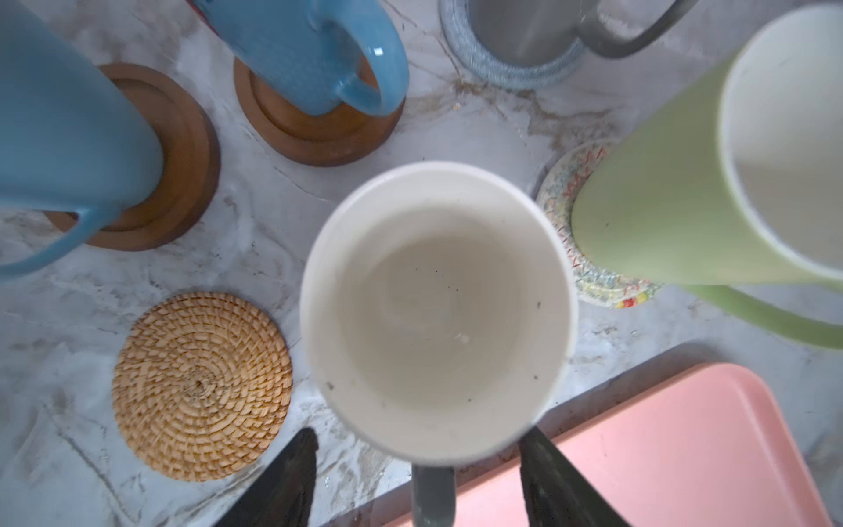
**Distance between the rattan coaster at (201, 388) and the grey-blue woven coaster at (502, 73) please**
approximately 25.4 centimeters

**Distance between the light blue mug at (292, 49) and the brown wooden disc at (319, 128) please**
approximately 6.1 centimeters

**Can you estimate how wide the rattan coaster at (201, 388) actually is?**
approximately 9.9 centimeters

**Tell me: the light blue mug or the rattan coaster at (201, 388), which is nearer the camera?**
the light blue mug

**So how far away from us is the grey-blue woven coaster at (502, 73) in this picture?**
approximately 18.8 centimeters

